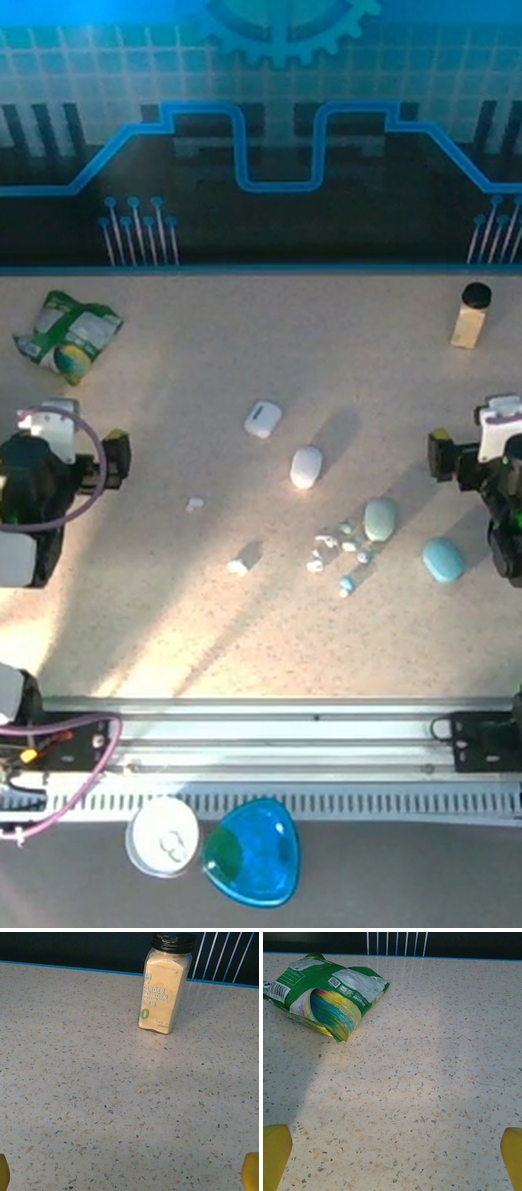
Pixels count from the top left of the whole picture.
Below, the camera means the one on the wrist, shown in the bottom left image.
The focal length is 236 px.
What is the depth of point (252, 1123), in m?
0.207
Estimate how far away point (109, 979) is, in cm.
38.2
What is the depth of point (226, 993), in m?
0.372
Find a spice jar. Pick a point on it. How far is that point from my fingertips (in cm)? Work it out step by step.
Where the fingertips would meet: at (124, 1166), depth: about 9.3 cm
Spice jar: at (164, 986), depth: about 24.2 cm
Forward = object depth - fingertip depth = 24.2 - 9.3 = 14.9 cm
Right of the fingertips: about 4.4 cm
Down from the fingertips: about -13.0 cm
Straight-line distance = sqrt(forward^2 + right^2 + down^2) = sqrt(14.9^2 + 4.4^2 + (-13.0)^2) = 20.3 cm
